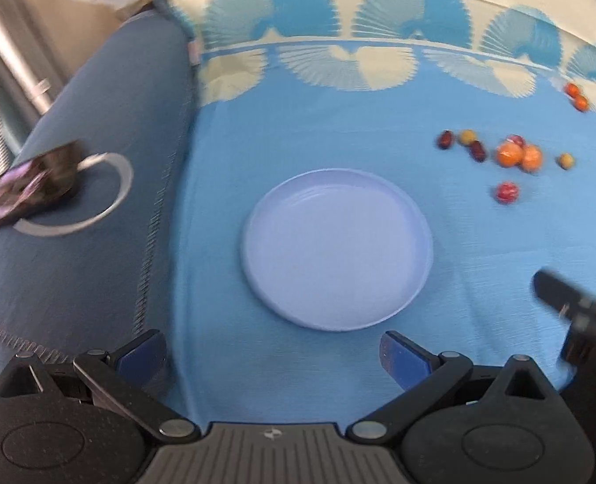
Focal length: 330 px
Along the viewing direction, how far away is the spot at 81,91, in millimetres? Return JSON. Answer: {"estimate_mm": 335}
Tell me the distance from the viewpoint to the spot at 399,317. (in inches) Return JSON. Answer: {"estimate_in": 12.4}
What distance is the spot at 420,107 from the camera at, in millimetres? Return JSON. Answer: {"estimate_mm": 490}
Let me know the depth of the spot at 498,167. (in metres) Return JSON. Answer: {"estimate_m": 0.413}
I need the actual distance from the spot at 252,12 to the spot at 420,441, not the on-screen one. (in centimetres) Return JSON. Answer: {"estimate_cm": 66.9}
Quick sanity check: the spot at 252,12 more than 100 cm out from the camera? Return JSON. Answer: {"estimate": false}
